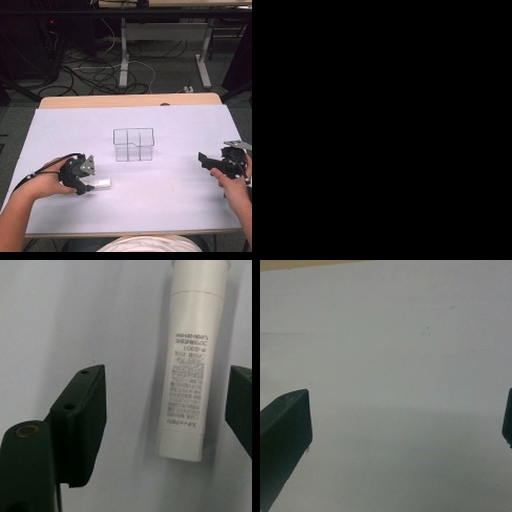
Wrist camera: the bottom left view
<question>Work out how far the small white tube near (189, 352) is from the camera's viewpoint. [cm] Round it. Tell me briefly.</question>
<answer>Along the camera's viewing axis, the small white tube near (189, 352) is 11 cm out.</answer>
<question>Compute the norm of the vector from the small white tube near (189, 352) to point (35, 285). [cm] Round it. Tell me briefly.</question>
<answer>Measured point to point, the small white tube near (189, 352) and point (35, 285) are 10 cm apart.</answer>
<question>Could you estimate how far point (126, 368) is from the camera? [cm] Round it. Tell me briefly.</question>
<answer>Looking through the camera, point (126, 368) is about 14 cm away.</answer>
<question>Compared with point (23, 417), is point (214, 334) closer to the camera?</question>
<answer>Yes.</answer>
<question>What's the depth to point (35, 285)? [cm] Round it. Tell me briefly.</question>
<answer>Looking through the camera, point (35, 285) is about 15 cm away.</answer>
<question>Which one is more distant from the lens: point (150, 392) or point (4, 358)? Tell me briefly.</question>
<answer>Depth comparison of point (150, 392) and point (4, 358): the farther is point (4, 358).</answer>
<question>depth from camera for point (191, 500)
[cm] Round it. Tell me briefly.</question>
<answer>The distance from the camera to point (191, 500) is 13 cm.</answer>
